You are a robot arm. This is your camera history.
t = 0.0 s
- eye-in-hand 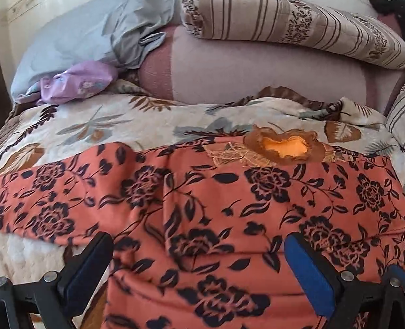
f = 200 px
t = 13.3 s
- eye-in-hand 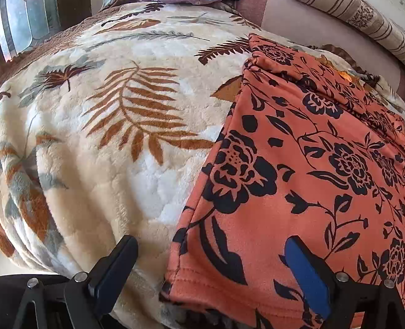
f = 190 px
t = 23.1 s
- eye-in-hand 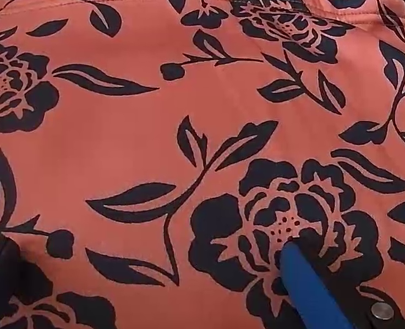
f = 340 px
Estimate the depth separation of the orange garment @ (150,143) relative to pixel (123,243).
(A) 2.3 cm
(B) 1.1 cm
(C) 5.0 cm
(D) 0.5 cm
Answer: (A)
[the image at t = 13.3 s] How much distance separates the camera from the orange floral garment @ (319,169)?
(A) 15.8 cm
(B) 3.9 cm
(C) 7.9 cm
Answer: (A)
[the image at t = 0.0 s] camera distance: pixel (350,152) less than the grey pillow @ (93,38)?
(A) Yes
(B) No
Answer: (A)
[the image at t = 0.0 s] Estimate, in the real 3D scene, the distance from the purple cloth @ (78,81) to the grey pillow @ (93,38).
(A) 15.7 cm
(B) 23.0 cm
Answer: (A)
